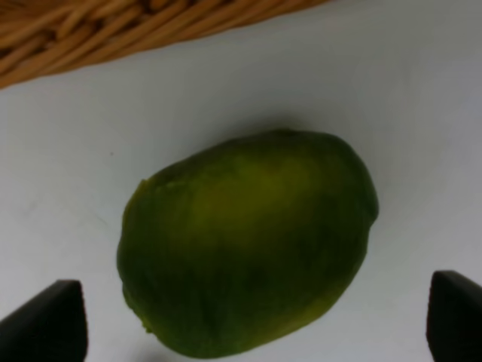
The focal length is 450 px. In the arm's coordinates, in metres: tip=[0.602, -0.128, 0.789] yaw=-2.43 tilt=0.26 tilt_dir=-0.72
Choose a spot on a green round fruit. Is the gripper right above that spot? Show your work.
Green round fruit: at (245, 237)
Where the gripper would land: (257, 298)
Gap right in the picture ≈ -0.003 m
Gap up in the picture ≈ 0.016 m
Picture right, in the arm's axes = (cos(yaw), sin(yaw)) = (cos(-2.43), sin(-2.43)) = (-0.757, -0.653)
Picture up, in the arm's axes = (-sin(yaw), cos(yaw)) = (0.653, -0.757)
Move = gap right · picture right + gap up · picture up = -0.003 · (-0.757, -0.653) + 0.016 · (0.653, -0.757) = (0.013, -0.010) m
Goal = tip + move = (0.602, -0.128) + (0.013, -0.010) = (0.615, -0.138) m
Distance to move = √(0.013² + (-0.010)²) = 0.016 m
Lined up (within 0.02 m)? 0.016 < 0.02, so yes
